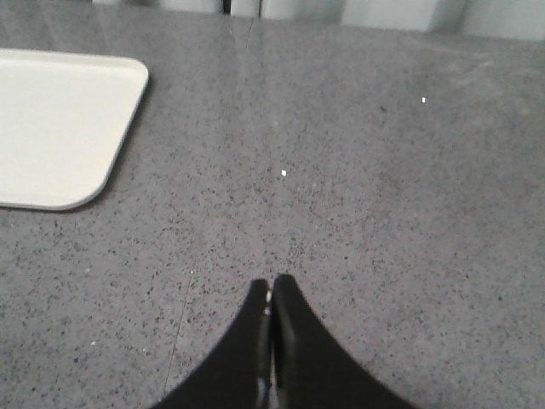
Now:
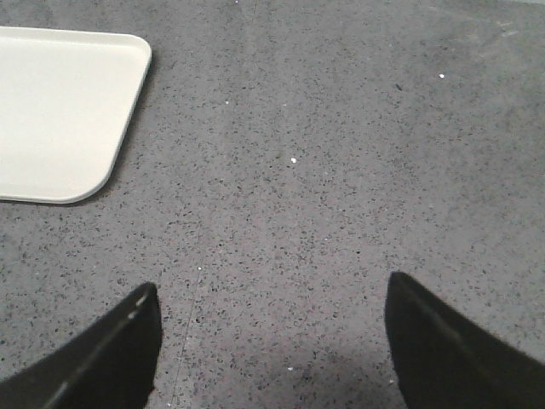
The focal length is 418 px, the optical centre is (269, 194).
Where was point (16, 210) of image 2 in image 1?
[11, 215]
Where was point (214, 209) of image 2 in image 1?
[206, 216]
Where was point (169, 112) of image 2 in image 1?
[164, 129]
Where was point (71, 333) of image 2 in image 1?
[63, 333]
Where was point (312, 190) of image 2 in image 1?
[302, 200]
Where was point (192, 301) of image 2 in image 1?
[183, 302]
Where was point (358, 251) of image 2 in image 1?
[345, 257]
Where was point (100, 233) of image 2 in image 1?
[94, 238]
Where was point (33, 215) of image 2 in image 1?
[28, 220]
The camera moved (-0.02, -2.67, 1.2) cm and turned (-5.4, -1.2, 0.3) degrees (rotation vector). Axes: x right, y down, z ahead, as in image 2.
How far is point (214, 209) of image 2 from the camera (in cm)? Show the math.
Match in image 1: (206, 216)
Lens distortion: small
Without the rotation = (206, 216) rotated by (5.4, 1.2, -0.3) degrees = (215, 177)
Shift in y = 177 - 209 = -32 px
Pixels from centre = 177 - 194 = -17 px
Depth = (focal length · move down - pixels from centre · move ahead) / shift = (418 · (-2.67) - (-17) · 1.2) / (-32) = (-1116.06 - (-20.4)) / (-32) = -1095.66 / (-32) = 34.2 cm
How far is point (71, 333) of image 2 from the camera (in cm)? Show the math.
Match in image 1: (63, 333)
Lens distortion: small
Without the rotation = (63, 333) rotated by (5.4, 1.2, -0.3) degrees = (80, 290)
Shift in y = 290 - 333 = -43 px
Pixels from centre = 290 - 194 = 96 px
Depth = (focal length · move down - pixels from centre · move ahead) / shift = (418 · (-2.67) - 96 · 1.2) / (-43) = (-1116.06 - 115.2) / (-43) = -1231.26 / (-43) = 28.6 cm
